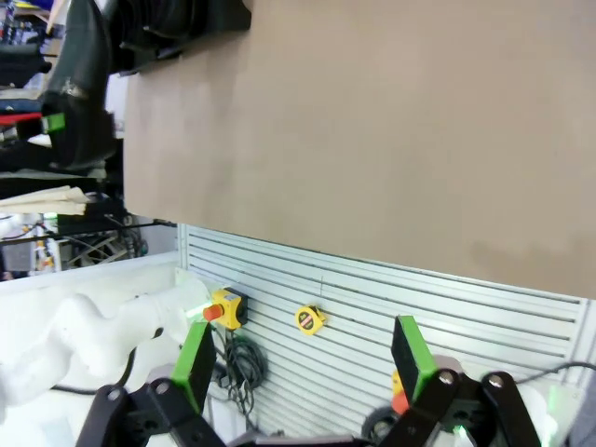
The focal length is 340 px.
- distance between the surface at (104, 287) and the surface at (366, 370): 161.8 cm
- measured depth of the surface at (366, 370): 62.4 cm
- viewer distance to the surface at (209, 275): 89.9 cm
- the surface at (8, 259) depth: 270.2 cm
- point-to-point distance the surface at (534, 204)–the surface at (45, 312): 195.5 cm
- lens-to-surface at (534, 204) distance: 30.1 cm
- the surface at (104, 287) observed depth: 168.3 cm
